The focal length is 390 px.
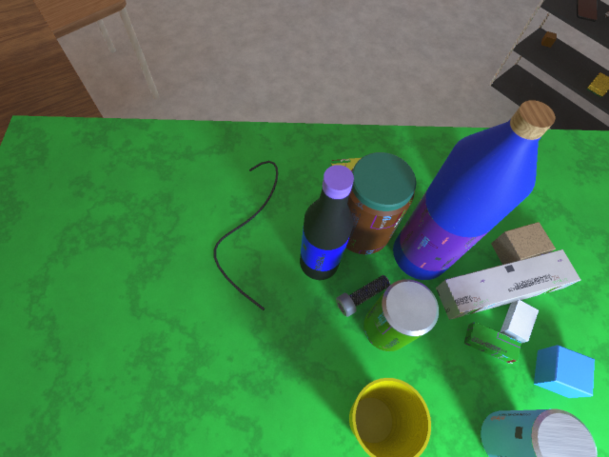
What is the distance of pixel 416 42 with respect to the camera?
6.637 ft

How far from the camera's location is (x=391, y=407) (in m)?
0.498

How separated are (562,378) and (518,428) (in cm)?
11.9

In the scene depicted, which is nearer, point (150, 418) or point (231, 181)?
point (150, 418)

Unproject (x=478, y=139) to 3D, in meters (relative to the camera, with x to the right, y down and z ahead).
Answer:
(0.169, -0.087, 0.381)

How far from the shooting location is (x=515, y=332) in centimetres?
54.1

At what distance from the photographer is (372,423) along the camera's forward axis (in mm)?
500

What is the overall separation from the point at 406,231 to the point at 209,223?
0.300 meters

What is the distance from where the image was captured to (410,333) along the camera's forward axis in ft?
1.433

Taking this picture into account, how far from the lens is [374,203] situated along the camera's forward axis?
1.549 feet

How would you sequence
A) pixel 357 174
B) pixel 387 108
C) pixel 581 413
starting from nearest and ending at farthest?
pixel 357 174
pixel 581 413
pixel 387 108

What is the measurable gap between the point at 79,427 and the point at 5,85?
798 mm

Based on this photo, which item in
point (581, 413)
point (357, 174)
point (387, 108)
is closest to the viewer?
point (357, 174)

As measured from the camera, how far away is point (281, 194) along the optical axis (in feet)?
2.117

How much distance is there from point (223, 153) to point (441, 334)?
0.452 m

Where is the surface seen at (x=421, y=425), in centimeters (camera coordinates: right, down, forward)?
(12.7, 21.3, 42.5)

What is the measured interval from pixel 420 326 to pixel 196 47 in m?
1.913

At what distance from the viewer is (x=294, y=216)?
62.9 cm

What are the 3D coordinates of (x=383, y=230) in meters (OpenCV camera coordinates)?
(0.107, 0.003, 0.527)

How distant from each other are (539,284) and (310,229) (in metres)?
0.348

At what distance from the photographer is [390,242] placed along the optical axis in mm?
617

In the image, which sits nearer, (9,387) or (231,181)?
(9,387)
